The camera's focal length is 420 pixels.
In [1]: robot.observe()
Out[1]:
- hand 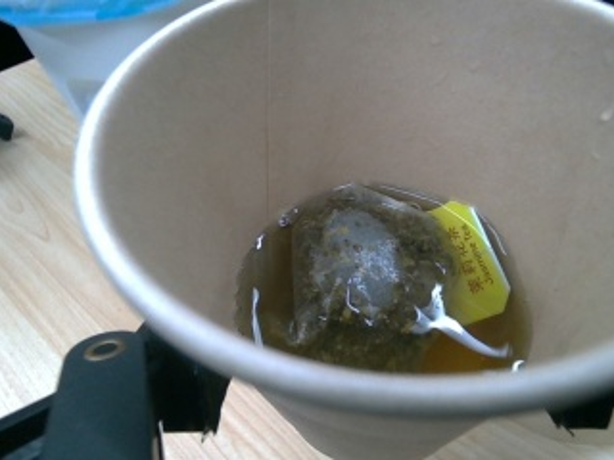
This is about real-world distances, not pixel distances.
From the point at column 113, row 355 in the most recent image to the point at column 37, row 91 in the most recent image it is 531 mm.
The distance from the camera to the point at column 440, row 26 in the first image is 91 mm.
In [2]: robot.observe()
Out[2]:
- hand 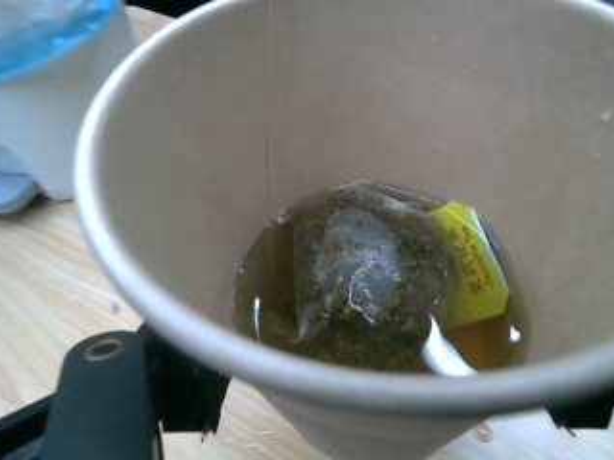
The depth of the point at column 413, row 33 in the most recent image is 95 mm.
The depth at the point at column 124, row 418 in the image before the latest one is 54 mm.
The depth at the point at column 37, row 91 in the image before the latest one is 485 mm.
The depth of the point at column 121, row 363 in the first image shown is 63 mm.
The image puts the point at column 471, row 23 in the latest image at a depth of 88 mm.
